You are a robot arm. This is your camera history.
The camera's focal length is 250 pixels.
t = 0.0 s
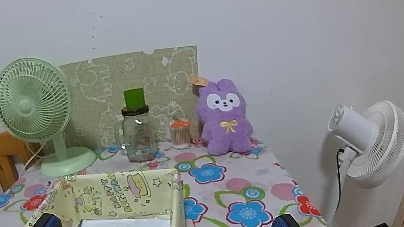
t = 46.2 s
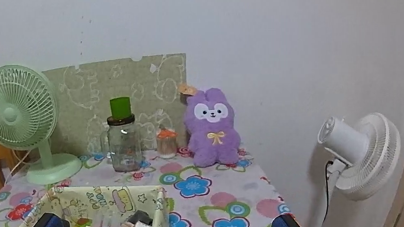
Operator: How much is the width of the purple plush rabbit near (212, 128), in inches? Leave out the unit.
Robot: 5.1
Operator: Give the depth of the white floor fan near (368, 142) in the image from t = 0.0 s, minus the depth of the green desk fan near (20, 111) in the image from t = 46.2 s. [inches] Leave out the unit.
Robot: 3.0
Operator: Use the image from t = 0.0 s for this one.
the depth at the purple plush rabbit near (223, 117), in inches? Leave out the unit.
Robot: 24.8
